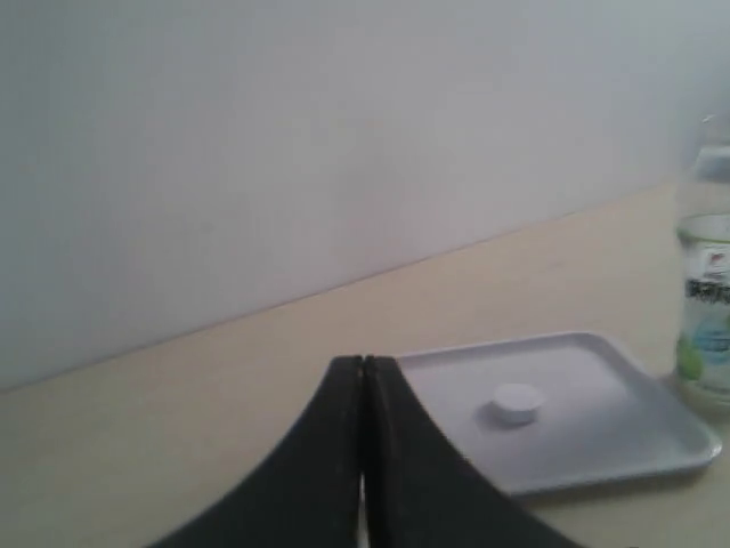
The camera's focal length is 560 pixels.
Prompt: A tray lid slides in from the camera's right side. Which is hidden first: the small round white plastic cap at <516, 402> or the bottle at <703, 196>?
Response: the bottle

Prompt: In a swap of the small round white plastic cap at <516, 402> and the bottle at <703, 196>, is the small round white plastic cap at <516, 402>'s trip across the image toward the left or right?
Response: right

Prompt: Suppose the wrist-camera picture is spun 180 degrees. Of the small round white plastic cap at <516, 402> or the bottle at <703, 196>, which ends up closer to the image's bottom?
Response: the bottle

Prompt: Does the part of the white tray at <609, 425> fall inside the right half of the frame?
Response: yes

